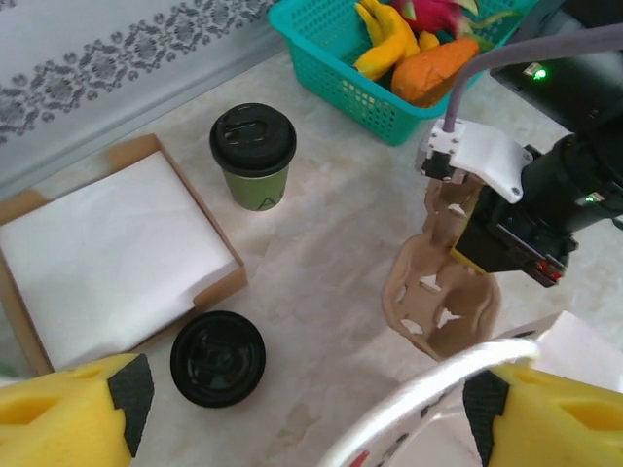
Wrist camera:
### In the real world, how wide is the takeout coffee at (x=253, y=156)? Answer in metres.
About 0.083 metres.

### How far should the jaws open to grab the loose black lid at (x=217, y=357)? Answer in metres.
About 0.090 metres.

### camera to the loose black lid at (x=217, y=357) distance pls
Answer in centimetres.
About 37.9 centimetres.

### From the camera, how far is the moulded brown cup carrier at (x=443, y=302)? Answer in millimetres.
About 359 millimetres.

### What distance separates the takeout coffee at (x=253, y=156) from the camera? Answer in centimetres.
About 36.6 centimetres.

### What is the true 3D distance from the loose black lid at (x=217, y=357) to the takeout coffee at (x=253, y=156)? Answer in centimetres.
About 20.1 centimetres.

